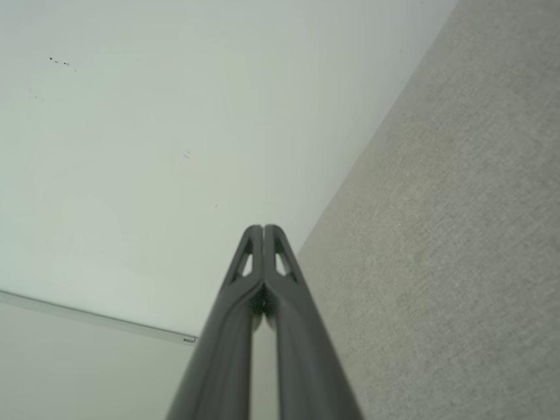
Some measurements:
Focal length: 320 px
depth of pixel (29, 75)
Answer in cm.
56.5 cm.

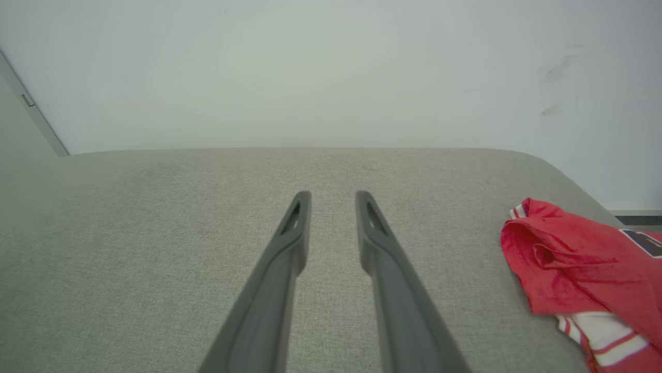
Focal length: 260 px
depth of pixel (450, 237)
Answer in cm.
29.3 cm.

